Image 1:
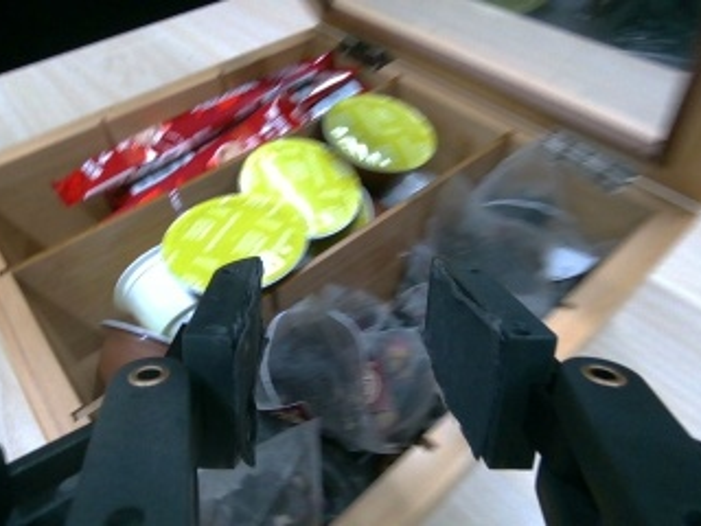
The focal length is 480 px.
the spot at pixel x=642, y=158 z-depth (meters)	0.193
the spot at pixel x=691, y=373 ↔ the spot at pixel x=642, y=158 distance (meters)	0.112
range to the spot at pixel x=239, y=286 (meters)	0.084
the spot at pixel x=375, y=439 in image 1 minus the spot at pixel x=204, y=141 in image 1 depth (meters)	-0.066
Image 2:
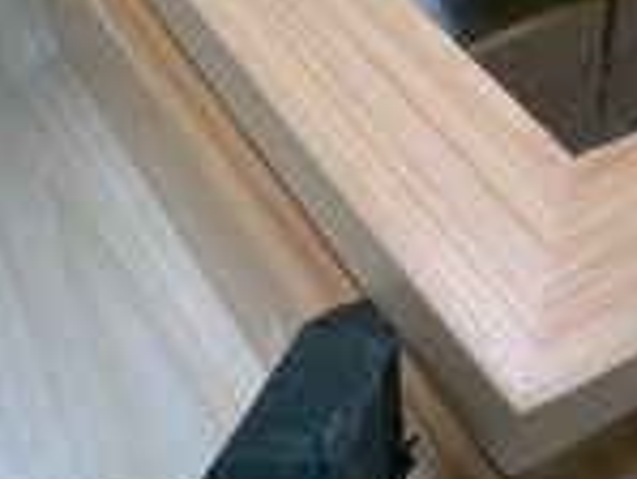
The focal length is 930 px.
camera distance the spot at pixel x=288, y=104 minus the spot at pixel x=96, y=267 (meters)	-0.142
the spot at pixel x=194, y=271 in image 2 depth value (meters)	0.237
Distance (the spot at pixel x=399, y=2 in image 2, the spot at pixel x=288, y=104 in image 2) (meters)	0.024
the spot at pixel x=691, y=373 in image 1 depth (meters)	0.238
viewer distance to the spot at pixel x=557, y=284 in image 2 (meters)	0.081
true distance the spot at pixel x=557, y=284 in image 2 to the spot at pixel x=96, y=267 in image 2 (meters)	0.178
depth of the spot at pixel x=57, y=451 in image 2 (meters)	0.211
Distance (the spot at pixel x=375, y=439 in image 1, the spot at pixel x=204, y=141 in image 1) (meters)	0.153
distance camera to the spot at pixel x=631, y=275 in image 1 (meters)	0.175
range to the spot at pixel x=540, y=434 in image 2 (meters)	0.076
